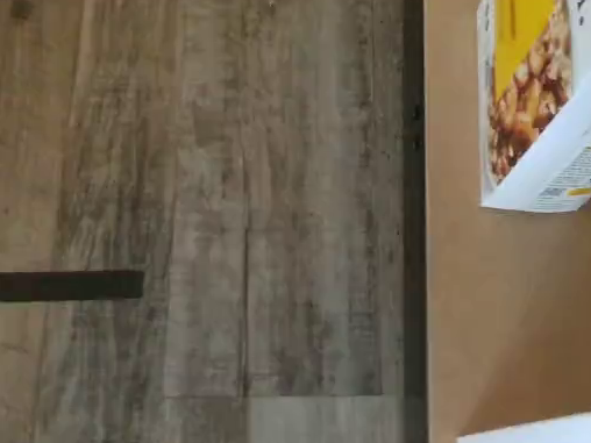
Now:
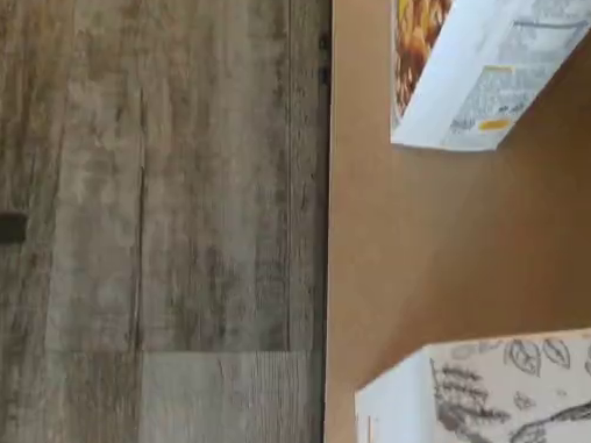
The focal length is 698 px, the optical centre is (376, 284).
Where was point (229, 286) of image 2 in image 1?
[326, 335]
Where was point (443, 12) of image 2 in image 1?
[557, 105]
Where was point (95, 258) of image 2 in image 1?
[206, 311]
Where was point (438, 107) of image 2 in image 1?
[534, 178]
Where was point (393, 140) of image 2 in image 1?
[484, 204]
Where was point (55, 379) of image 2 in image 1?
[172, 423]
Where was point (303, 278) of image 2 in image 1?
[392, 327]
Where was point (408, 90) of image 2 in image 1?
[508, 163]
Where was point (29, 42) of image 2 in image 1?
[141, 113]
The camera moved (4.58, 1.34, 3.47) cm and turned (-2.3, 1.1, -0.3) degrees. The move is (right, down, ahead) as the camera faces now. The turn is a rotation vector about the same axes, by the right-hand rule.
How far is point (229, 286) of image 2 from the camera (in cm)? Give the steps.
Same point in image 1: (326, 335)
Lens distortion: small
With the camera's turn undone = (326, 335) rotated by (2.3, -1.1, 0.3) degrees = (312, 307)
Shift in x = 312 - 229 = 83 px
Pixels from centre = 312 - 376 = -64 px
Depth = (focal length * move right - pixels from centre * move ahead) / shift = (698 * 4.58 - (-64) * 3.47) / 83 = (3196.84 - (-222.08)) / 83 = 3418.92 / 83 = 41.2 cm
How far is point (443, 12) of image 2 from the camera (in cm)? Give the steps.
Same point in image 1: (557, 105)
Lens distortion: small
With the camera's turn undone = (557, 105) rotated by (2.3, -1.1, 0.3) degrees = (546, 77)
Shift in x = 546 - 443 = 103 px
Pixels from centre = 546 - 376 = 170 px
Depth = (focal length * move right - pixels from centre * move ahead) / shift = (698 * 4.58 - 170 * 3.47) / 103 = (3196.84 - 589.9) / 103 = 2606.94 / 103 = 25.3 cm
